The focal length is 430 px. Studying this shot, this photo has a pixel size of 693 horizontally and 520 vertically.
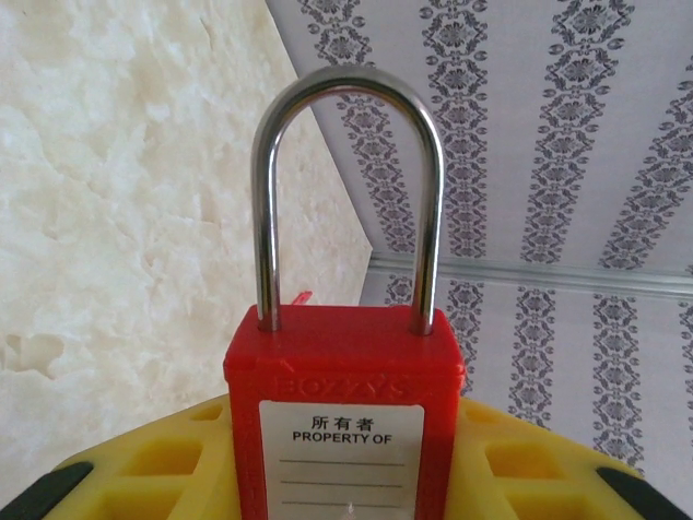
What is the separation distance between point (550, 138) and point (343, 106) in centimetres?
28.4

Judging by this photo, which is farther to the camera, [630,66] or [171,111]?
[630,66]

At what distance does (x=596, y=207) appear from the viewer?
67.5 cm

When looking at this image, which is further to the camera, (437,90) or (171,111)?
(437,90)

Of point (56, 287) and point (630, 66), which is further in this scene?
point (630, 66)

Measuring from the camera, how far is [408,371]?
0.229 feet

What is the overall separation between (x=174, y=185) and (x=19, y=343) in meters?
0.17

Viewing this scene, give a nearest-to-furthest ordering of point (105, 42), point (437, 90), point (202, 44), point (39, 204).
point (39, 204), point (105, 42), point (202, 44), point (437, 90)

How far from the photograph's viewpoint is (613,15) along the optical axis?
428 millimetres

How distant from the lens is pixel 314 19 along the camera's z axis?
1.635 feet

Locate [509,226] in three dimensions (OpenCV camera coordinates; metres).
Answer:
(0.293, -0.060, 0.775)

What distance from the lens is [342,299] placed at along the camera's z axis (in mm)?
796

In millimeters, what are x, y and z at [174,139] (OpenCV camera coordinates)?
(-149, -105, 370)

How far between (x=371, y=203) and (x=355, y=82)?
0.74m

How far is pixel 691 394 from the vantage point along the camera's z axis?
0.71 metres

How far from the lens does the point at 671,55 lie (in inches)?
17.66

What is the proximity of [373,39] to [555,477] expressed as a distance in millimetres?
531

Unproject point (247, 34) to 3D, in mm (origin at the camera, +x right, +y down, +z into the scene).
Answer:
(-105, -241, 456)

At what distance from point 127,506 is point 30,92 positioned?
0.943 ft

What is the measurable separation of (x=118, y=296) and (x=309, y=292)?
0.34m

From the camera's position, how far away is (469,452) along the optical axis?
0.226 ft

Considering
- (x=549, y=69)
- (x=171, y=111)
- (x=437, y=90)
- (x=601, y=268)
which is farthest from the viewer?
(x=601, y=268)

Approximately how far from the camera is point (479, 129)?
1.950ft
